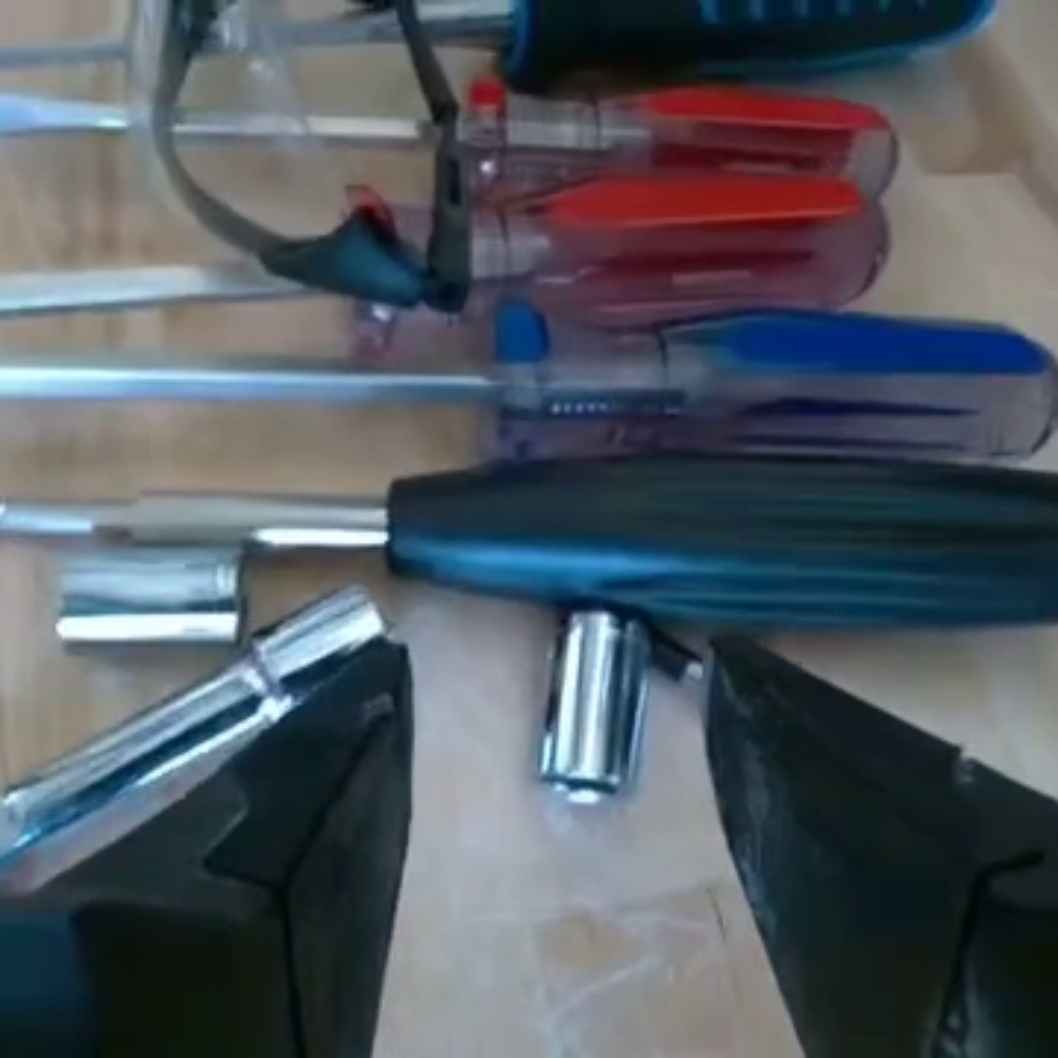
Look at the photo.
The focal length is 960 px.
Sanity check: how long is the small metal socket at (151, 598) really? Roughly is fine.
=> ~3 centimetres
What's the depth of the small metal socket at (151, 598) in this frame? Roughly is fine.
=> ~14 centimetres
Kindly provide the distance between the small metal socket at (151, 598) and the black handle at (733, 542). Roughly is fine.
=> ~9 centimetres
